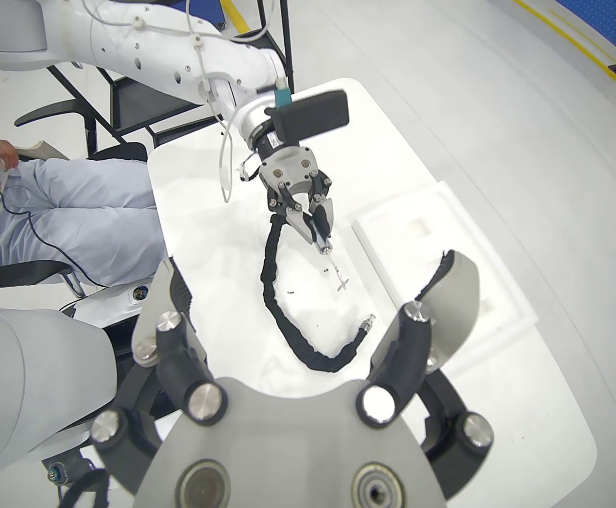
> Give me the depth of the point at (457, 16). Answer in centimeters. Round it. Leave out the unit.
159
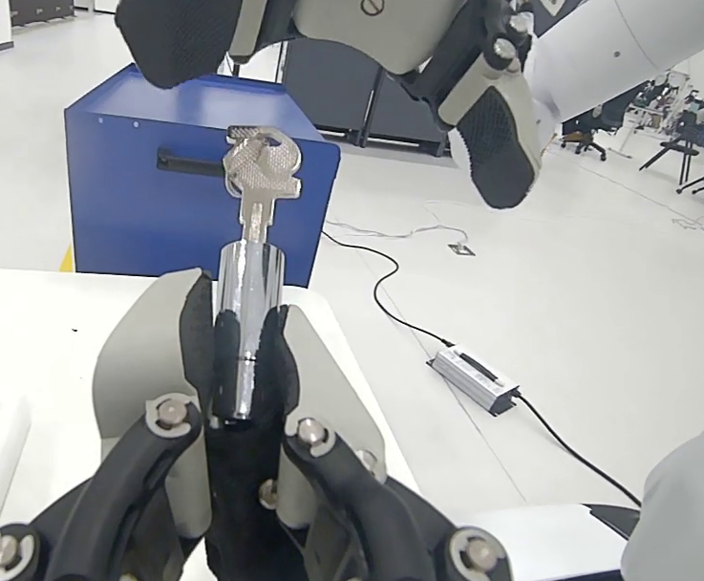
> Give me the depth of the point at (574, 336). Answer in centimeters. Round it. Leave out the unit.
221
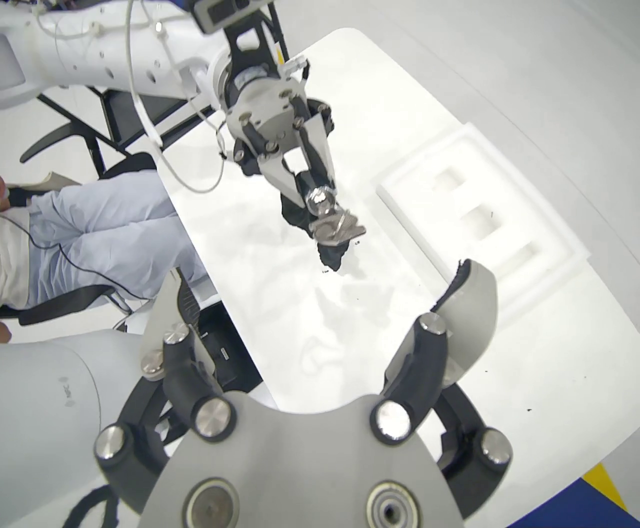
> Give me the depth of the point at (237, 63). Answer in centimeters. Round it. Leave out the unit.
22
